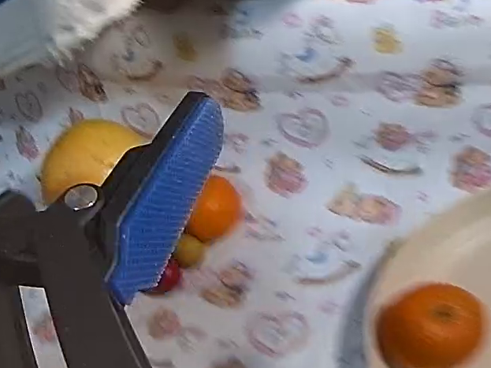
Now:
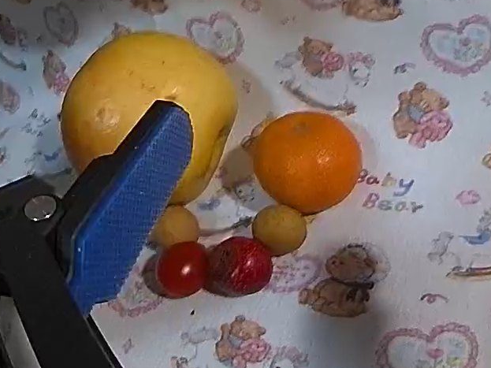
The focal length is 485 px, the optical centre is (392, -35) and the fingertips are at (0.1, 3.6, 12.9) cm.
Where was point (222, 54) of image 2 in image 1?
[147, 131]
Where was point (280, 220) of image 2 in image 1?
[185, 244]
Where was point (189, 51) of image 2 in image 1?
[124, 132]
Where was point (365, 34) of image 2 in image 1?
[239, 120]
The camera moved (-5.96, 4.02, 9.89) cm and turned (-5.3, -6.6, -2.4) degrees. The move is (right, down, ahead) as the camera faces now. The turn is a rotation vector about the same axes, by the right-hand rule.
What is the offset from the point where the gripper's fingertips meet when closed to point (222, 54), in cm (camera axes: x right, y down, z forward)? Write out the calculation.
Same point in image 1: (147, 131)
Lens distortion: too large to triangulate
Estimated depth: about 25.6 cm
Right of the camera: about -9.5 cm
Down from the camera: about 5.0 cm
Offset = (right, down, depth) - fingertips = (-9.5, 5.0, 25.6) - (0.1, 3.6, 12.9) = (-9.6, 1.4, 12.7) cm
Between the fingers? no
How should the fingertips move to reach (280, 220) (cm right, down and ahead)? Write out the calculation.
Same point in image 1: (185, 244)
Lens distortion: too large to triangulate
Estimated depth: about 17.6 cm
Right of the camera: about -4.6 cm
Down from the camera: about 10.5 cm
Offset = (right, down, depth) - fingertips = (-4.6, 10.5, 17.6) - (0.1, 3.6, 12.9) = (-4.7, 6.9, 4.7) cm
Between the fingers? no
